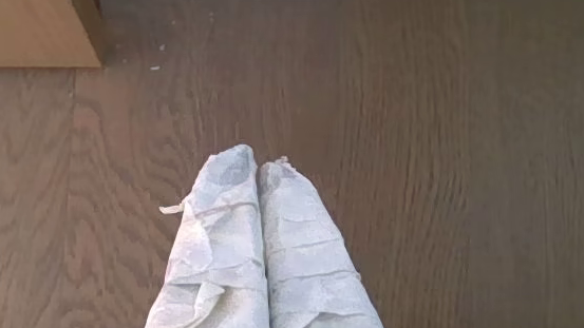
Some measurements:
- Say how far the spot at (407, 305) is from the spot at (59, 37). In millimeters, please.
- It's about 407 millimeters.
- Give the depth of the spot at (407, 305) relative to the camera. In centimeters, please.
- Maybe 68 centimeters.
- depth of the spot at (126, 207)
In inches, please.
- That's 26 inches.
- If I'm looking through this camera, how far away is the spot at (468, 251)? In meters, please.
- Looks like 0.70 meters.
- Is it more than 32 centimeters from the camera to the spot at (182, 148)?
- Yep
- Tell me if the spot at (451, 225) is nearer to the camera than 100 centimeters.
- Yep
